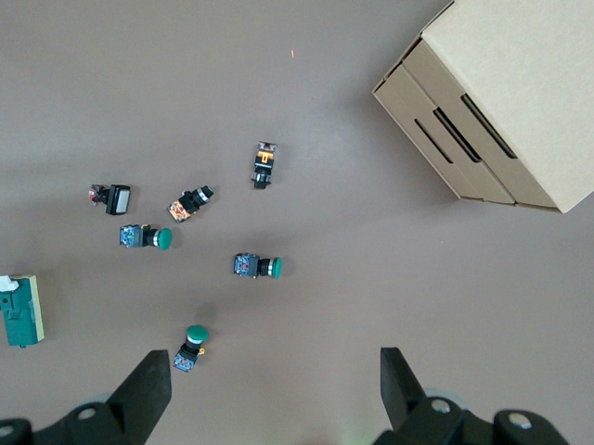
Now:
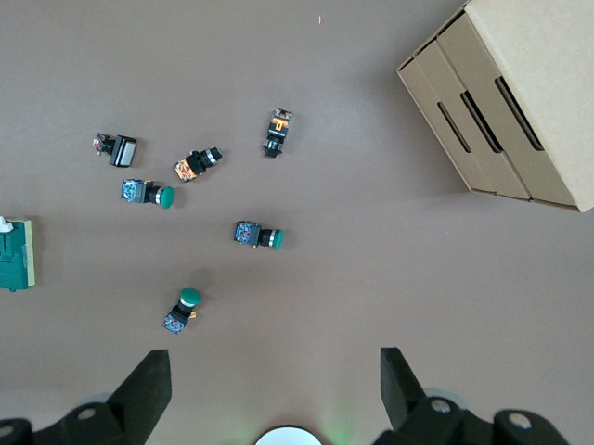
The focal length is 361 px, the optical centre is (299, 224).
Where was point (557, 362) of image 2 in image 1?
[572, 359]
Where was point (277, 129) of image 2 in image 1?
[264, 161]
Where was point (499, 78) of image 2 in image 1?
[464, 95]
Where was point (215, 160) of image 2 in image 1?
[207, 198]
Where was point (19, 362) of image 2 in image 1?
[35, 418]
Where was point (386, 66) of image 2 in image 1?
[362, 89]
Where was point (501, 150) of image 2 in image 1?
[480, 160]
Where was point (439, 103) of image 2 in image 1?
[416, 120]
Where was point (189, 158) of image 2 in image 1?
[182, 198]
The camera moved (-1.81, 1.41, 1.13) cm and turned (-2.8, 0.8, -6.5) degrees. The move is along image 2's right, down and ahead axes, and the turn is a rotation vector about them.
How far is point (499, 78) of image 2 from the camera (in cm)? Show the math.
Same point in image 1: (464, 95)
Lens distortion: small
Without the rotation = (464, 95) rotated by (2.8, -0.8, 6.5) degrees = (475, 95)
Parallax in x = 475 - 499 = -24 px
Pixels from centre = 475 - 299 = 176 px
Depth = (focal length · move right - pixels from centre · move ahead) / parallax = (361 · (-1.81) - 176 · 1.13) / (-24) = (-653.41 - 198.88) / (-24) = -852.29 / (-24) = 35.5 cm
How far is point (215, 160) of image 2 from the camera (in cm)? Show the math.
Same point in image 1: (207, 198)
Lens distortion: small
Without the rotation = (207, 198) rotated by (2.8, -0.8, 6.5) degrees = (206, 169)
Parallax in x = 206 - 215 = -9 px, too small to triangulate
Depth ≈ 58.6 cm
